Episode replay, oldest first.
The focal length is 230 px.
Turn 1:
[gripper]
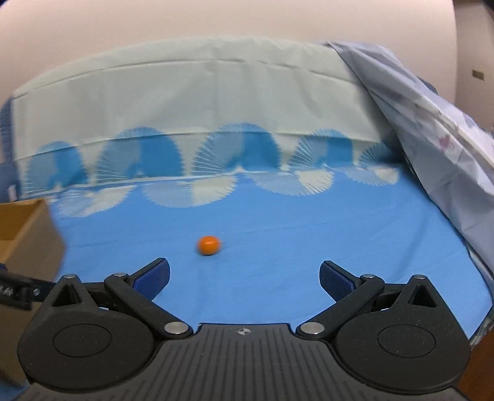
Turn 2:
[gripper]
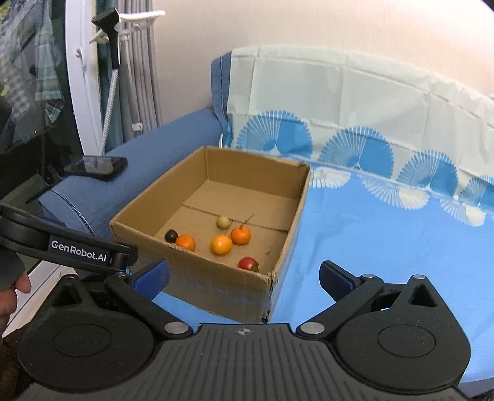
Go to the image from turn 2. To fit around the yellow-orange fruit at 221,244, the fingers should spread 4 centimetres.
